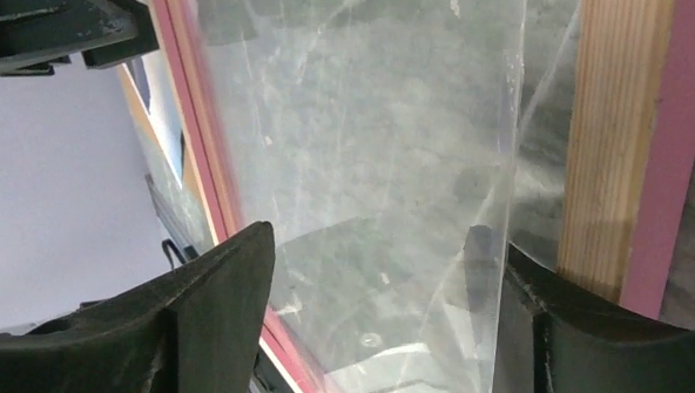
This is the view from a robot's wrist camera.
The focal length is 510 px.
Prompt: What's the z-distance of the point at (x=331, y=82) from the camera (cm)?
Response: 20.7

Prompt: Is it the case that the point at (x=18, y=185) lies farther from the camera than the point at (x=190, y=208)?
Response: yes

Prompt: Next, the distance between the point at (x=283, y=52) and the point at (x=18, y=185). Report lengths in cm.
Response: 64.8

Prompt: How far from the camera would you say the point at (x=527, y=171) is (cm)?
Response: 13.3

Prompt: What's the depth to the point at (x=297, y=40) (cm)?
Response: 21.9

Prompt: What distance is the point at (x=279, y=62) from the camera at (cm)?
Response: 24.4

